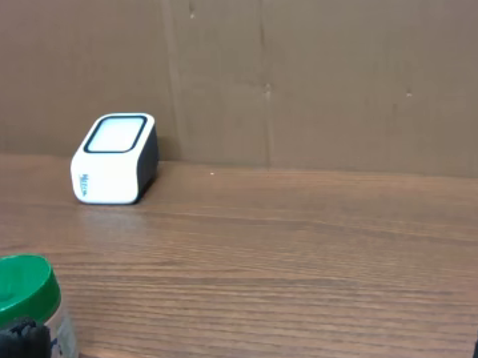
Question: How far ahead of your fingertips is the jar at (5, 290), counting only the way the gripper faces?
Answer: Close to 0.151 m.

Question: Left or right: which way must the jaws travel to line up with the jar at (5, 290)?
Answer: That's left.

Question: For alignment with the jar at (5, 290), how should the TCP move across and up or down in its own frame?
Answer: Move 0.173 m to the left and 0.109 m down.

